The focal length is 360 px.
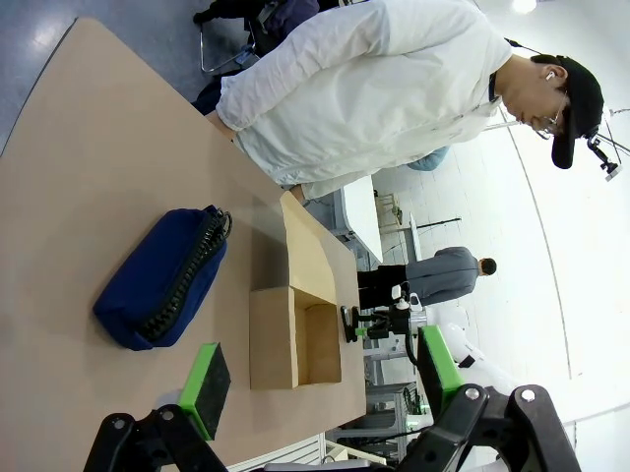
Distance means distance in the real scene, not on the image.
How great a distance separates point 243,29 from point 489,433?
3.034 meters

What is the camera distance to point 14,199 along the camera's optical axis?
0.861 feet

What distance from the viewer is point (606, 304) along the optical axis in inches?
129.34

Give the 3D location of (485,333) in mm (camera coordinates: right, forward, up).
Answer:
(2062, 3908, -1128)

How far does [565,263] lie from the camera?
368.9cm

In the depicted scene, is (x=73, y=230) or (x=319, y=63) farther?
(x=319, y=63)

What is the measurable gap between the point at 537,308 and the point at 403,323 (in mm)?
3659

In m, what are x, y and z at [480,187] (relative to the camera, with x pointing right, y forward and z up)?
(2.226, 4.441, 0.728)

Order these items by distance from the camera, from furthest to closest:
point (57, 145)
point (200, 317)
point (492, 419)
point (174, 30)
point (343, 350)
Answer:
point (174, 30) → point (343, 350) → point (200, 317) → point (57, 145) → point (492, 419)

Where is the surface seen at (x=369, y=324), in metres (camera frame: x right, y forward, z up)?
(0.173, 1.126, -0.272)

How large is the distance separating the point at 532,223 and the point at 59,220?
480.3 centimetres

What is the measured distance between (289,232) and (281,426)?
1.275ft

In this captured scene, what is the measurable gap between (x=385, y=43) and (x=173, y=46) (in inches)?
63.02

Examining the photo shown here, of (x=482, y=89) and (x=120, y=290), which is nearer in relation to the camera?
(x=120, y=290)

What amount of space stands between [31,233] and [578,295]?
479.9 cm

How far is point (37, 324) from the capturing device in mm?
269

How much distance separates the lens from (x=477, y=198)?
441.9 cm

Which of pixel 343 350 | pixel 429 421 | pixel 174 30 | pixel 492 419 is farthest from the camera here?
pixel 429 421

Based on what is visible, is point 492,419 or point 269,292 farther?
point 269,292

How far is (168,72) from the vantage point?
1.609 meters

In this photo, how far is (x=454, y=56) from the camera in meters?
0.589

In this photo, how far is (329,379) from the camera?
767 millimetres

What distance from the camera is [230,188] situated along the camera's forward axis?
0.651 m
